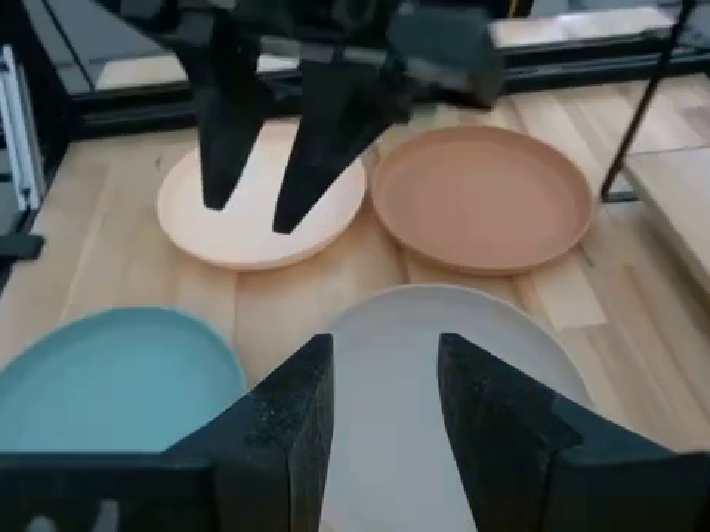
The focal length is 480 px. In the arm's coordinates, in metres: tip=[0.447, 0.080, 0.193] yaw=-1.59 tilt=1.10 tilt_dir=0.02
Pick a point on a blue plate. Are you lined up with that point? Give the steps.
Blue plate: at (130, 376)
Where the gripper would land if lowered straight down: below the picture
Error right in the picture: about -0.171 m
Error up in the picture: about 0.105 m
Picture right, in the arm's axes = (cos(yaw), sin(yaw)) = (cos(-1.59), sin(-1.59)) = (-0.019, -1.000)
Picture up, in the arm's axes = (-sin(yaw), cos(yaw)) = (1.000, -0.019)
Move = error right * picture right + error up * picture up = -0.171 * (-0.019, -1.000) + 0.105 * (1.000, -0.019) = (0.108, 0.169) m
New position = tip + move = (0.447, 0.080) + (0.108, 0.169) = (0.555, 0.249) m
Distance to move = sqrt(0.108^2 + 0.169^2) = 0.201 m
Lined up (within 0.02 m)? 0.201 >= 0.02, so no
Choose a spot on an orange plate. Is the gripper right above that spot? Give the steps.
Orange plate: at (482, 197)
Where the gripper would land if lowered straight down: below the picture
Error right in the picture: about 0.096 m
Error up in the picture: about 0.275 m
Picture right, in the arm's axes = (cos(yaw), sin(yaw)) = (cos(-1.59), sin(-1.59)) = (-0.019, -1.000)
Picture up, in the arm's axes = (-sin(yaw), cos(yaw)) = (1.000, -0.019)
Move = error right * picture right + error up * picture up = 0.096 * (-0.019, -1.000) + 0.275 * (1.000, -0.019) = (0.273, -0.101) m
New position = tip + move = (0.447, 0.080) + (0.273, -0.101) = (0.720, -0.021) m
Distance to move = sqrt(0.273^2 + (-0.101)^2) = 0.291 m
Lined up (within 0.02 m)? 0.291 >= 0.02, so no
